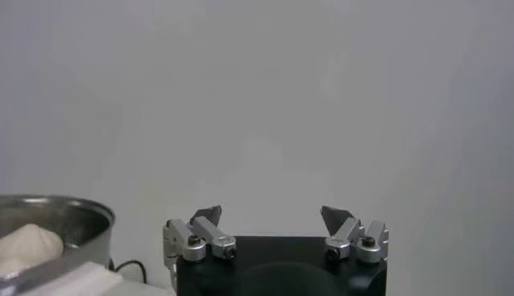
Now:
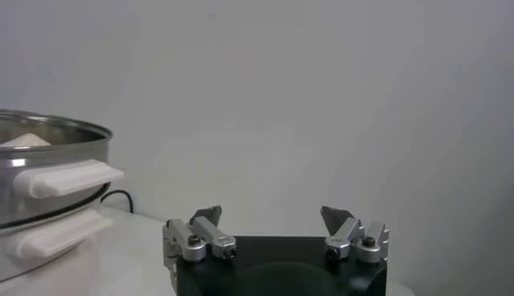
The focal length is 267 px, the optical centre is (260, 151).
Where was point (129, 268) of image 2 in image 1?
out of view
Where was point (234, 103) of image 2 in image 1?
[247, 160]
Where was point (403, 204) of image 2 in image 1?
[455, 267]
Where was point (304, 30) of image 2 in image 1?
[317, 78]
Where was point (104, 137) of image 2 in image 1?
[108, 223]
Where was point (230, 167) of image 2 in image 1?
[248, 230]
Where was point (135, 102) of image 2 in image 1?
[144, 164]
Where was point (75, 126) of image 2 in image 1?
[78, 206]
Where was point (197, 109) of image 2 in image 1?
[208, 169]
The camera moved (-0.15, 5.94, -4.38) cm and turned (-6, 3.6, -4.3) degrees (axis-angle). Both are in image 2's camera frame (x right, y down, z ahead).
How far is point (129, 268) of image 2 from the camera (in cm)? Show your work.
In image 1: out of view, so can't triangulate
Depth by eye ~ 42.6 cm
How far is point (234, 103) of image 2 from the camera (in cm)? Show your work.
In image 1: (247, 160)
Lens distortion: small
Corrected for the turn = (247, 160) rotated by (6, -3.6, 4.3) degrees = (230, 130)
Disparity in y = 130 - 103 = 27 px
Pixels from centre = 130 - 151 = -21 px
Depth = (focal length * move down - pixels from centre * move ahead) / disparity = (267 * 5.94 - (-21) * (-4.38)) / 27 = (1585.98 - 91.98) / 27 = 1494 / 27 = 55.3 cm
